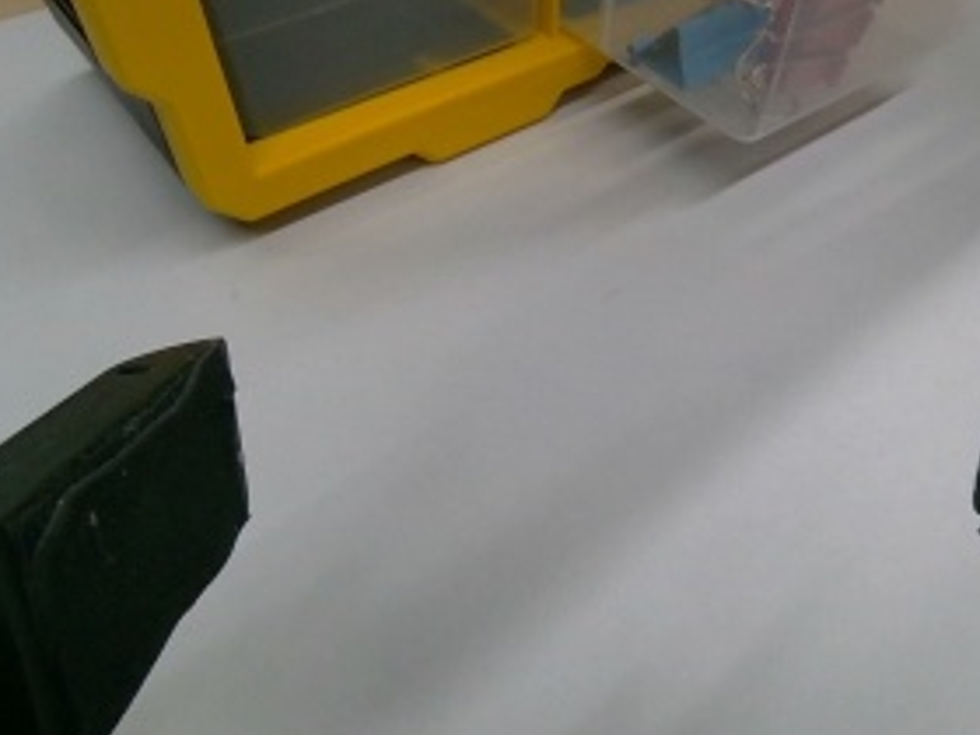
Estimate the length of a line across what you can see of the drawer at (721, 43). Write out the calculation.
Actual size ≈ 12.7 cm
Opposite edges: (596, 43), (936, 43)
Apparent size = 936 - 596 = 340 px
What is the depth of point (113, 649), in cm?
6.9
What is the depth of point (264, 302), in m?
0.21
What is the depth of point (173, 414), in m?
0.08
